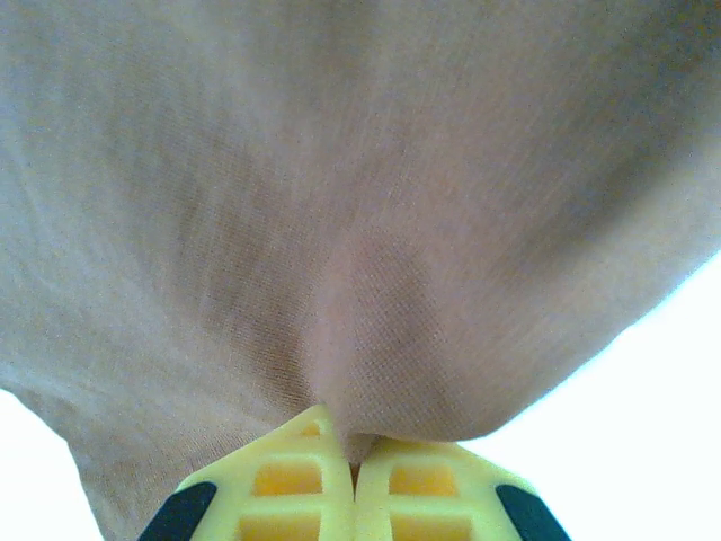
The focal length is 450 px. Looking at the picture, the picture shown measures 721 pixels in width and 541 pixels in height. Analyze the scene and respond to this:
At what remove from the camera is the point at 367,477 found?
2.59 inches

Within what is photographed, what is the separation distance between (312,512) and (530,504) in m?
0.03

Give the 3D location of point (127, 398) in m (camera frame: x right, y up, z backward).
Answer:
(-0.082, -0.045, -0.160)

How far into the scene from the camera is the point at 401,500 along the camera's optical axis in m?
0.06

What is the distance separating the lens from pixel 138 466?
170 millimetres

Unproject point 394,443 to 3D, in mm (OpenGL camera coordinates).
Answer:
(7, -29, -77)

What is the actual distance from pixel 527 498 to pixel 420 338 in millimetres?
32

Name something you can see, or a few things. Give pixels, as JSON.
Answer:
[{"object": "cloth", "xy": [338, 225]}]

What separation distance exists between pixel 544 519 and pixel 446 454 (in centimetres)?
1.9

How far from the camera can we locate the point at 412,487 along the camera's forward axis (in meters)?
0.07

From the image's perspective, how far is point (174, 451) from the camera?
0.522ft

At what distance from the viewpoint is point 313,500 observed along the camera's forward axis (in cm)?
6.0

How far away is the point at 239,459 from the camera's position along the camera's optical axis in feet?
0.23

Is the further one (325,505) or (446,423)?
(446,423)

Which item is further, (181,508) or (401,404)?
(401,404)

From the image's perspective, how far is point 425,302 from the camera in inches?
3.40
